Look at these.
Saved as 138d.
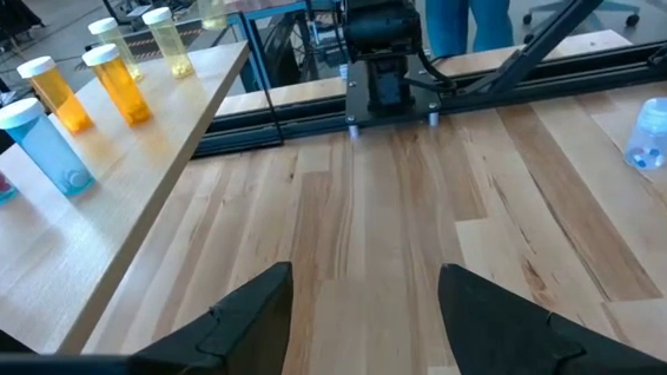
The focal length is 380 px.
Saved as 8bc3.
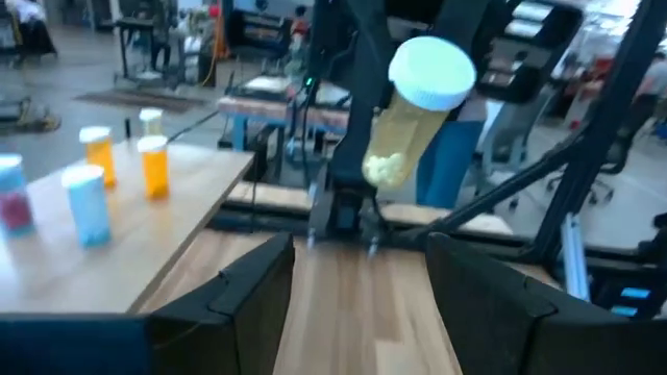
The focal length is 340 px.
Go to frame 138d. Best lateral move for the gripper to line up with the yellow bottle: left.
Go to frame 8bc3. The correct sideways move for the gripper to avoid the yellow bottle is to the right.
